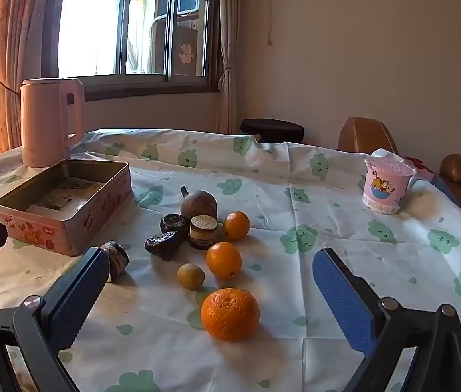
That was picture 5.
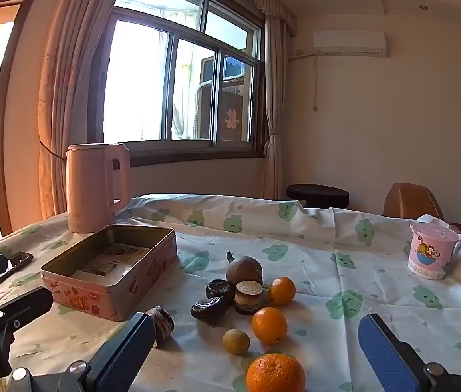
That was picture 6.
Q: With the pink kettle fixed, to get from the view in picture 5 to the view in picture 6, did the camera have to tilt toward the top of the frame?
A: Yes
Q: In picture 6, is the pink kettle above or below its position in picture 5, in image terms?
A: Below
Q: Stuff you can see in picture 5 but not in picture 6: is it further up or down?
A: Down
